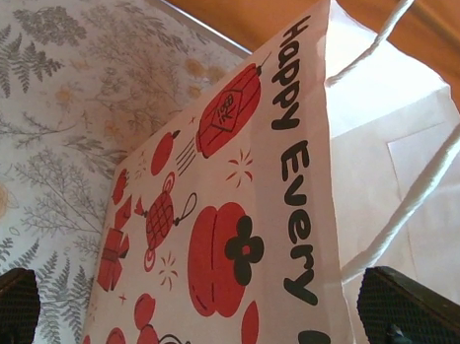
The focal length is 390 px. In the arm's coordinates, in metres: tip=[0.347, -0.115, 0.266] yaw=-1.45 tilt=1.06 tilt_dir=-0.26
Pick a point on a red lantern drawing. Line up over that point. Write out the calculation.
Red lantern drawing: pixel (160, 214)
Where the gripper would land: (9, 330)
Gap right in the image ≈ 0.059 m
Gap up in the image ≈ 0.068 m
Image right, in the arm's axes = (cos(yaw), sin(yaw)) = (cos(-1.45), sin(-1.45)) = (0.121, -0.993)
Image up, in the arm's axes = (-sin(yaw), cos(yaw)) = (0.993, 0.121)
Move = gap right × image right + gap up × image up = 0.059 × (0.121, -0.993) + 0.068 × (0.993, 0.121) = (0.075, -0.050) m
Goal = tip + move = (0.347, -0.115) + (0.075, -0.050) = (0.422, -0.165) m
Length of the move = √(0.075² + (-0.050)²) = 0.090 m
Already lined up (within 0.02 m)? 0.090 ≥ 0.02, so no
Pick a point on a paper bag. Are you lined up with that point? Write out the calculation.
Paper bag: pixel (217, 295)
Where the gripper would land: (9, 330)
Gap right in the image ≈ 0.059 m
Gap up in the image ≈ 0.010 m
Image right, in the arm's axes = (cos(yaw), sin(yaw)) = (cos(-1.45), sin(-1.45)) = (0.121, -0.993)
Image up, in the arm's axes = (-sin(yaw), cos(yaw)) = (0.993, 0.121)
Move = gap right × image right + gap up × image up = 0.059 × (0.121, -0.993) + 0.010 × (0.993, 0.121) = (0.017, -0.057) m
Goal = tip + move = (0.347, -0.115) + (0.017, -0.057) = (0.364, -0.172) m
Length of the move = √(0.017² + (-0.057)²) = 0.059 m
Lined up (within 0.02 m)? 0.059 ≥ 0.02, so no
